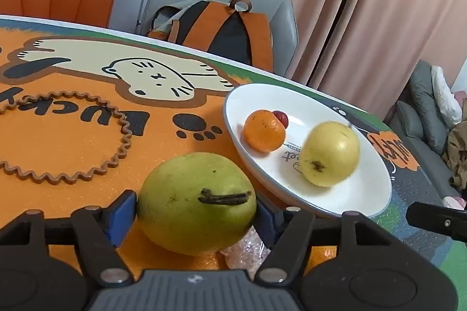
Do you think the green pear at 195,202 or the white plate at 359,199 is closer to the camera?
the green pear
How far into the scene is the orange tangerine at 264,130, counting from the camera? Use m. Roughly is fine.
around 0.25 m
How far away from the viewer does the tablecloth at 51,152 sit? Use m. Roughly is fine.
around 0.20 m
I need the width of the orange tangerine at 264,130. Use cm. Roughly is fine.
around 4 cm
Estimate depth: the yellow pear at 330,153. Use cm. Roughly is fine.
around 21 cm
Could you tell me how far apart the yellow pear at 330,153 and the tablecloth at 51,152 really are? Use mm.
around 237 mm
